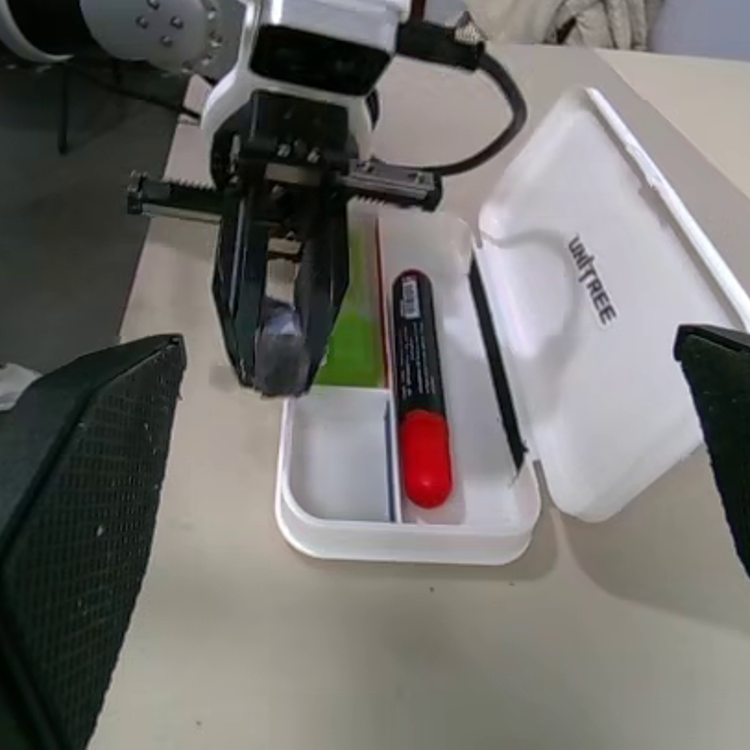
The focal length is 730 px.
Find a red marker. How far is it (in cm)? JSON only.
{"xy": [425, 444], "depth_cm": 25.9}
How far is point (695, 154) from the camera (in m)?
0.523
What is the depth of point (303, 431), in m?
0.273
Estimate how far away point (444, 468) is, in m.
0.254
